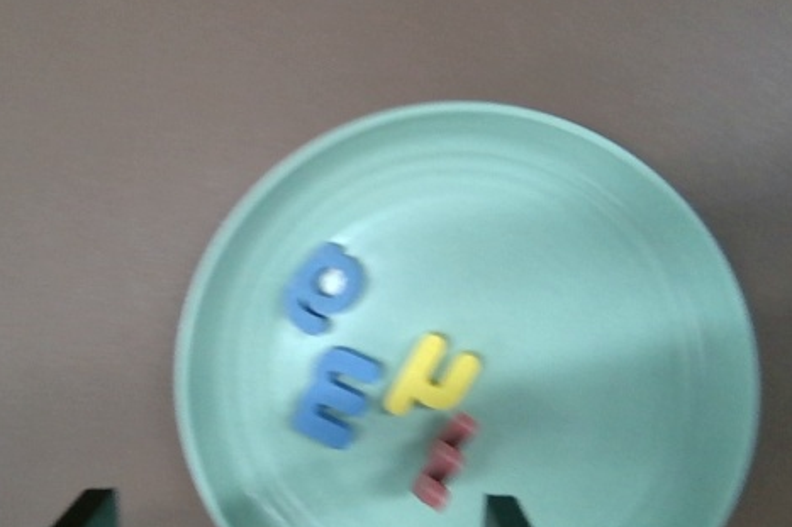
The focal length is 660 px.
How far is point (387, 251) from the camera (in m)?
0.251
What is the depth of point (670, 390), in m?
0.234
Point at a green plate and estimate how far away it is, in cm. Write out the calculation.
Position in the image: (609, 292)
Endpoints: (189, 465), (739, 288)
Apparent span = √((739 - 189)² + (465 - 288)²) = 578 px
Real span ≈ 19.9 cm
Depth = focal length × real span / apparent span = 660 × 19.9 / 578 = 22.7 cm
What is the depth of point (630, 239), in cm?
23.2
